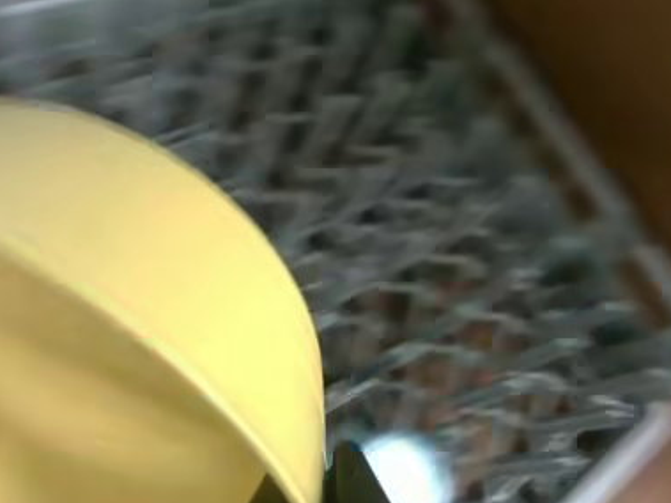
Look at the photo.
Q1. how far apart the spot at pixel x=447, y=415 and the spot at pixel x=94, y=441
Measure in metres. Tell me briefly.
A1. ~0.305 m

Q2. Of the two, the spot at pixel x=38, y=464 and the spot at pixel x=447, y=415, which one is farther back? Tell me briefly.
A2. It would be the spot at pixel x=447, y=415.

Q3. What's the straight distance from the spot at pixel x=114, y=55 over to the spot at pixel x=114, y=489 (metres)? Tell me briefly.
A3. It's about 0.341 m.

Q4. Give the depth of the spot at pixel x=94, y=441 relative to the camera. Measure in metres. Tell me briefly.
A4. Its depth is about 0.136 m.

Q5. Which has the lower depth value, the spot at pixel x=114, y=489 or the spot at pixel x=114, y=55? Tell me briefly.
A5. That's the spot at pixel x=114, y=489.

Q6. Depth estimate for the spot at pixel x=333, y=77, please. Measure in metres. Tell me briefly.
A6. It's 0.446 m away.

Q7. In the actual world, the spot at pixel x=627, y=243 is how far from the spot at pixel x=38, y=464 (metres)? Tell me briefly.
A7. I'd say 0.409 m.

